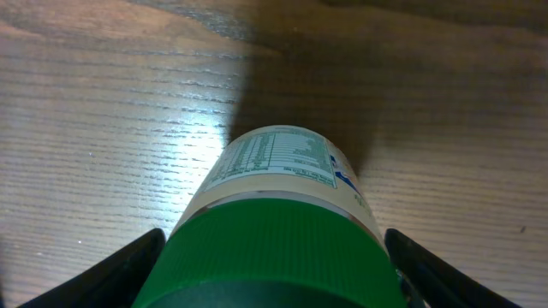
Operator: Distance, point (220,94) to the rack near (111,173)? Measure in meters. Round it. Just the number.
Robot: no rack in this image
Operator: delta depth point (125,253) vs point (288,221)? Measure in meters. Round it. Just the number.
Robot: 0.02
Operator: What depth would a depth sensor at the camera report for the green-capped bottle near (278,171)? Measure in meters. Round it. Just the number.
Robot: 0.08
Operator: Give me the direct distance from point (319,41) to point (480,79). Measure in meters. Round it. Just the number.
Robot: 0.07
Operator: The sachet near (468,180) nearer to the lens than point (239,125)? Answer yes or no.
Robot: can't see any sachet
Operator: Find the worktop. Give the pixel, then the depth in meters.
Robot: (102,111), 0.13 meters
